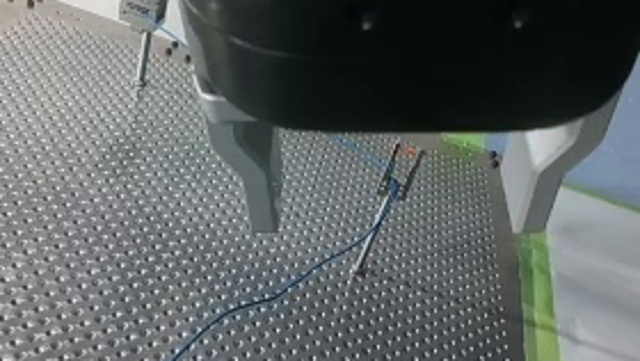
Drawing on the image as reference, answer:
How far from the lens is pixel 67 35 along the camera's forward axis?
1.01 m

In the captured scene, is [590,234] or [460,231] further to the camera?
[590,234]

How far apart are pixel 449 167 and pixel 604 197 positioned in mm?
287

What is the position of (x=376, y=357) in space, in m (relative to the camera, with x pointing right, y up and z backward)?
(0.054, -0.172, -0.668)

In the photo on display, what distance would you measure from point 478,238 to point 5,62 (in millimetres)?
645

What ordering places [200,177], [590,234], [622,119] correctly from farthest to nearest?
[622,119] > [590,234] > [200,177]

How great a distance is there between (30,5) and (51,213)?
1.578 feet

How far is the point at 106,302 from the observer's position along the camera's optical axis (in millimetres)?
628

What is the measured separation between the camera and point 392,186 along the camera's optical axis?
704 millimetres

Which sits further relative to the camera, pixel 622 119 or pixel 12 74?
pixel 622 119

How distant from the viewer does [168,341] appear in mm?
612

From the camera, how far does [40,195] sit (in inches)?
28.23

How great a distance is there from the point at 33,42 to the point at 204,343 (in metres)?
0.56

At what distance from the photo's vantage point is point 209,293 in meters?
0.67

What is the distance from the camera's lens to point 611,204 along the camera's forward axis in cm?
110.0

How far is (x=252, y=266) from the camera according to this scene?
72.4 centimetres

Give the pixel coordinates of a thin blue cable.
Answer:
(248, 305)

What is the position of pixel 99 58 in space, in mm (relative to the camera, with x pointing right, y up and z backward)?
(-306, 170, -982)

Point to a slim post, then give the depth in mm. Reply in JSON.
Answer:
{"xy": [369, 245], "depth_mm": 749}
